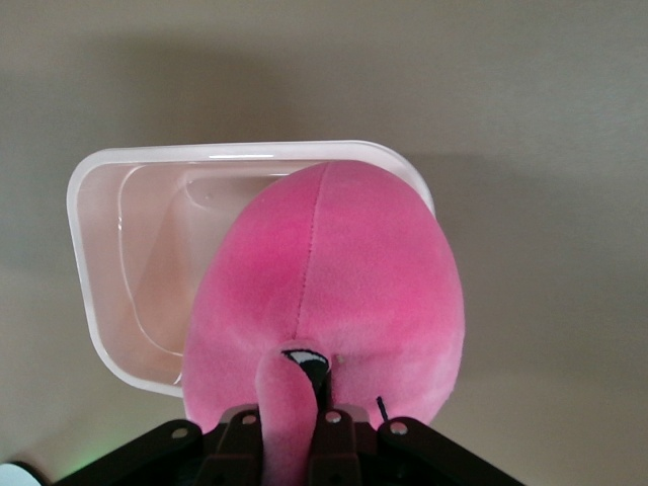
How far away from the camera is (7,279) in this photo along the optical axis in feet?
2.043

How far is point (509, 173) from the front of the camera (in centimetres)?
38.0

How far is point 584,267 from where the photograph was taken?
38.1 cm

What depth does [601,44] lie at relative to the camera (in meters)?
0.336

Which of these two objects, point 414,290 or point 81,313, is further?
point 81,313

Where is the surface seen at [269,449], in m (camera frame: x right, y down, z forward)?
(-0.015, 0.054, 0.103)

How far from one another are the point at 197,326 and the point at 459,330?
117 mm

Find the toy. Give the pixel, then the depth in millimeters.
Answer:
(324, 295), 153 millimeters

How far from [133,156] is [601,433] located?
540 millimetres

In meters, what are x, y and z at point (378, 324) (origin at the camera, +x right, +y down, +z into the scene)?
(0.020, 0.031, 0.155)

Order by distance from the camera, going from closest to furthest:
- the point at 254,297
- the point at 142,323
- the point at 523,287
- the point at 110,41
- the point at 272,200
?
the point at 254,297 → the point at 272,200 → the point at 523,287 → the point at 142,323 → the point at 110,41

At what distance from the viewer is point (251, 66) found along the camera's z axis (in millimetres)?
427

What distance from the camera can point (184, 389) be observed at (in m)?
0.168

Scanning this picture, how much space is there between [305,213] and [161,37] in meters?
0.399

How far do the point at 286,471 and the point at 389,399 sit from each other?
0.068m

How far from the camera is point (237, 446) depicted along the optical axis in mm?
103

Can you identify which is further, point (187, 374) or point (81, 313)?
point (81, 313)

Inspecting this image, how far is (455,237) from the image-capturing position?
40.9cm
